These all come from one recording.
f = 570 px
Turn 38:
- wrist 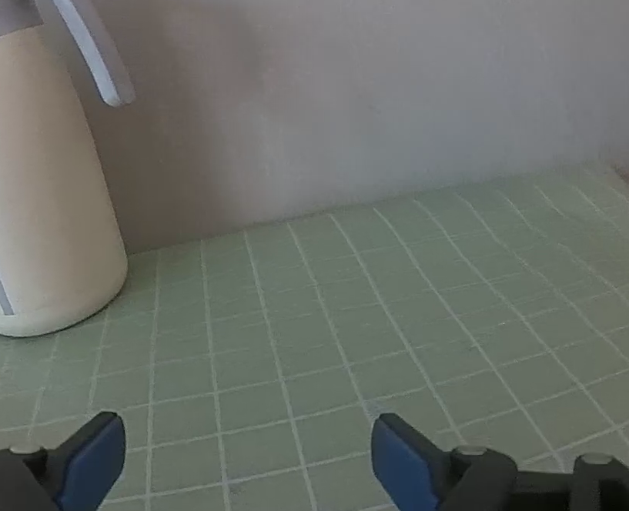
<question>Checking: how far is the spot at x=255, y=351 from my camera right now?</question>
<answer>337 millimetres</answer>
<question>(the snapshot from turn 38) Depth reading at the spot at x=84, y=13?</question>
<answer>320 millimetres</answer>
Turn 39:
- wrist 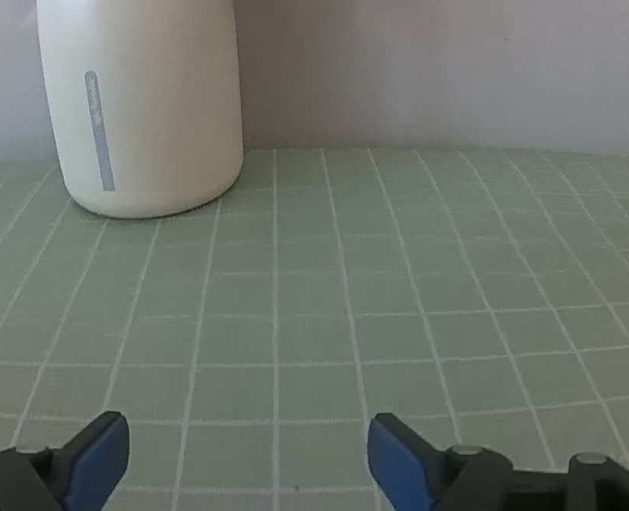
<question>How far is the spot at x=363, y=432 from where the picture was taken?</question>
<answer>223 millimetres</answer>
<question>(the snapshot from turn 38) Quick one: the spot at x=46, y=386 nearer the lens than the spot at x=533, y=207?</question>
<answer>yes</answer>
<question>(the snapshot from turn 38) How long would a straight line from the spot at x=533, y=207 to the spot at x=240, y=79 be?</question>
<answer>270 millimetres</answer>
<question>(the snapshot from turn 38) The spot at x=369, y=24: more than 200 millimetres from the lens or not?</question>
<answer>yes</answer>
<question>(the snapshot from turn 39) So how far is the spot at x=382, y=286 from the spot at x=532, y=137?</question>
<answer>264 millimetres</answer>
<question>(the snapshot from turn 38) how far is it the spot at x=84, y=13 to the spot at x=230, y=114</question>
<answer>172 millimetres</answer>
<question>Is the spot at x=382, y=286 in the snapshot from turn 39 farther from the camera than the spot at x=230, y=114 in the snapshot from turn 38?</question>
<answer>no</answer>
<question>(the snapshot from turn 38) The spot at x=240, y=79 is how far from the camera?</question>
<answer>462 millimetres</answer>
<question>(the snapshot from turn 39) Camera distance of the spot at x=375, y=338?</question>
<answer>270 millimetres</answer>
